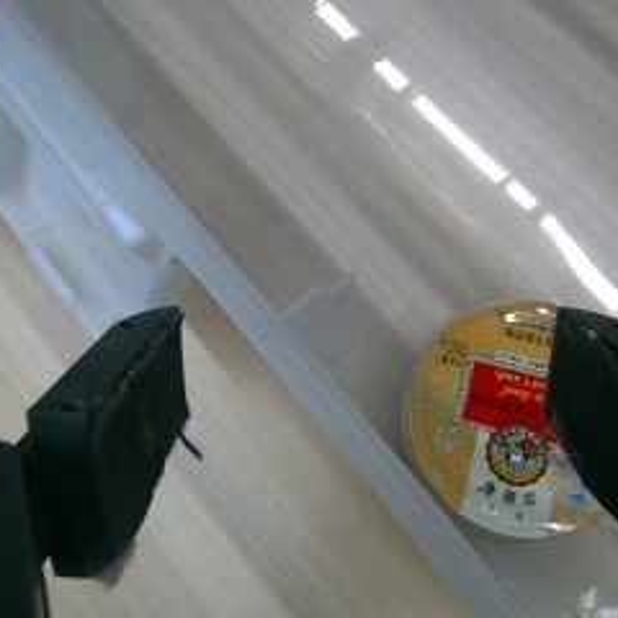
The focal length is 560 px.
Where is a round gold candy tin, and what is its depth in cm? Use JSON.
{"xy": [487, 451], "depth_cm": 16.1}
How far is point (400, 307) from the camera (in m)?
0.200
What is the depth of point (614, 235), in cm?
20.0
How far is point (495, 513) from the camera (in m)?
0.158
